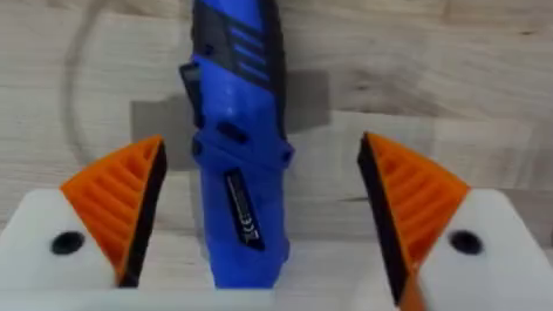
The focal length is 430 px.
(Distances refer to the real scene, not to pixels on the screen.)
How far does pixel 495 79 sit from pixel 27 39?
0.903ft

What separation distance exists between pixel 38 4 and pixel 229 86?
113 mm

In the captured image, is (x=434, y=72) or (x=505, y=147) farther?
(x=505, y=147)

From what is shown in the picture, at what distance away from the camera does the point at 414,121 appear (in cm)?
27.3

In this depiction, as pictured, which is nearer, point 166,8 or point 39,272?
point 39,272

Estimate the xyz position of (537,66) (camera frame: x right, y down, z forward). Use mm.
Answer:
(162, -56, 272)

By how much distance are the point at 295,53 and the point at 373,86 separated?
2.06 inches

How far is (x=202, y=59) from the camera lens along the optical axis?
210 mm

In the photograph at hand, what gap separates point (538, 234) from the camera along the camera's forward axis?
0.319 meters

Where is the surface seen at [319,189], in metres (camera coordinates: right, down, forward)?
(0.027, 0.022, 0.281)

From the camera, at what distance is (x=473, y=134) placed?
282mm

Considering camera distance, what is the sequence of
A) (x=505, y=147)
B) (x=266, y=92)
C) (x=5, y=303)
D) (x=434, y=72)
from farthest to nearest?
(x=505, y=147)
(x=434, y=72)
(x=266, y=92)
(x=5, y=303)

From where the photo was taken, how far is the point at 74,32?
0.226 m

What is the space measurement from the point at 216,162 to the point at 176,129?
0.046 metres

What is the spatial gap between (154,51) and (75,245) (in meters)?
0.127

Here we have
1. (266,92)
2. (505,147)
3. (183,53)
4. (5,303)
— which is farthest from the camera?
(505,147)

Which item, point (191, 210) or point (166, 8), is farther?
point (191, 210)

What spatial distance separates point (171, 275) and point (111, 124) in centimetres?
11.0

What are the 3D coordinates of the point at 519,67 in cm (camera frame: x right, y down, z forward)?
(15.0, -5.5, 27.0)

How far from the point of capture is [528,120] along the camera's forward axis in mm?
284

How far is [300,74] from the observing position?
0.252m

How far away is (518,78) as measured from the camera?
273 millimetres

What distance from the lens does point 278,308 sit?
0.312 meters
